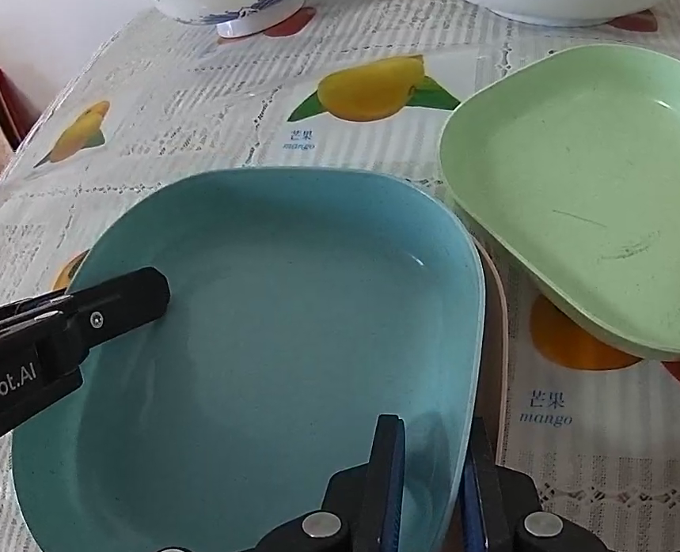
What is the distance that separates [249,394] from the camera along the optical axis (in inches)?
5.98

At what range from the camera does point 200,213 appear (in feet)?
0.59

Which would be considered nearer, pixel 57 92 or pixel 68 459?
pixel 68 459

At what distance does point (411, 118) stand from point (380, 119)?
1.5 centimetres

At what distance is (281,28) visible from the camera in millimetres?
339

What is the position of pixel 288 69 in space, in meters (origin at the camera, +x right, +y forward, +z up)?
(-0.036, 0.290, 0.130)

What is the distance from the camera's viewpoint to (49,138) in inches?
14.11

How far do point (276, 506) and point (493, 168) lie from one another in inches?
5.98

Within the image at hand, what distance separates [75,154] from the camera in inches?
12.58

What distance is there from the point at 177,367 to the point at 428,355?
0.287ft

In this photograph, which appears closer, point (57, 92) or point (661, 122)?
point (661, 122)

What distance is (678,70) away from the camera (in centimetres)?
17.1

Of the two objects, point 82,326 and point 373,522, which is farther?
point 82,326

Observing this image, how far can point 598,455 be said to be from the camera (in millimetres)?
125

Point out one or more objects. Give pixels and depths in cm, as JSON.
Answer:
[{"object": "tan plate", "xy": [495, 369], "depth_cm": 12.2}, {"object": "green plate", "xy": [632, 196], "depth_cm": 17.1}, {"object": "blue rectangular plate", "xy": [275, 337], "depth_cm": 15.9}]

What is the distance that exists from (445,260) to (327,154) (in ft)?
0.36

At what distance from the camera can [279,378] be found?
0.498 feet

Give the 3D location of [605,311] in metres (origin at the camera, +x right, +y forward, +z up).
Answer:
(0.090, 0.148, -0.011)
